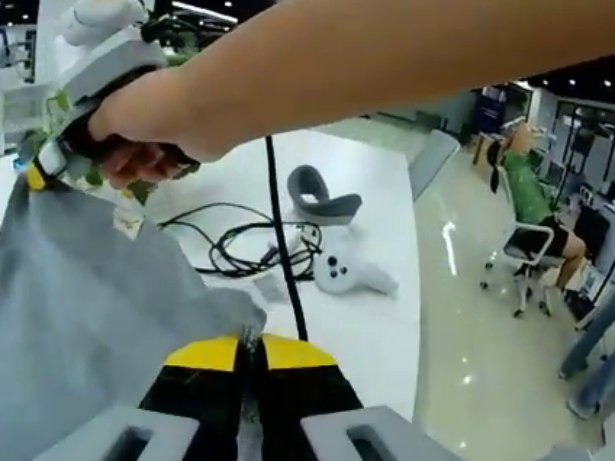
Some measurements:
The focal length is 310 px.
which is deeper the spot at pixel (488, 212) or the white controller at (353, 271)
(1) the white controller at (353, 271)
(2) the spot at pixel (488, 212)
(2) the spot at pixel (488, 212)
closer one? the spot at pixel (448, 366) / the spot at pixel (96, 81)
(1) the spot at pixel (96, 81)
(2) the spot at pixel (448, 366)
(1) the spot at pixel (96, 81)
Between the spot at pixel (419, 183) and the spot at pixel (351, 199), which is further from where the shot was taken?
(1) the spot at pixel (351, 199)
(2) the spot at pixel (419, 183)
(2) the spot at pixel (419, 183)
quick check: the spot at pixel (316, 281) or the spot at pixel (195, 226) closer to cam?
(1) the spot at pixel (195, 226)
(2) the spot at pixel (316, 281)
(2) the spot at pixel (316, 281)
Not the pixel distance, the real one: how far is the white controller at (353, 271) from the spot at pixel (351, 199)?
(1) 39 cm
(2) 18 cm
(2) 18 cm
